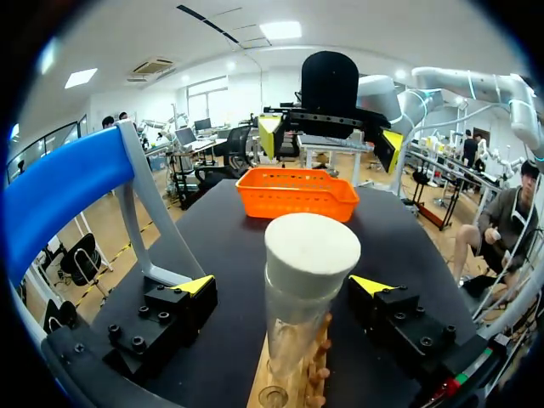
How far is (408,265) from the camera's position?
29.0 centimetres

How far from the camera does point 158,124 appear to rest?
197.6 centimetres

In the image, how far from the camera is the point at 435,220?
166.4cm

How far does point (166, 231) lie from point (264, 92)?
5.38m

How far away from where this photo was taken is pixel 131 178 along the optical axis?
14.6 centimetres

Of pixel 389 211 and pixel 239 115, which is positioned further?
pixel 239 115

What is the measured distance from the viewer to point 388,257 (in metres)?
0.32

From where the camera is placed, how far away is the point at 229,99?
4.52 metres

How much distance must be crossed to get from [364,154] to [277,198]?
4706 mm

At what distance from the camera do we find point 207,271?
0.982ft

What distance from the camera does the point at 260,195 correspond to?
1.341 feet

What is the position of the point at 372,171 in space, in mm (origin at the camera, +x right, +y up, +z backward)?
(1976, 885, -3449)

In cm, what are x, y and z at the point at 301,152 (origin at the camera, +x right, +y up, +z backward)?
(29.6, 85.4, -246.5)

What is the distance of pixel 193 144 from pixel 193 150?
0.809 ft

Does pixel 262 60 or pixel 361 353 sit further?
pixel 262 60

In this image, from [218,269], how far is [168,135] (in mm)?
2625

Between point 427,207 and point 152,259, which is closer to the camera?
point 152,259
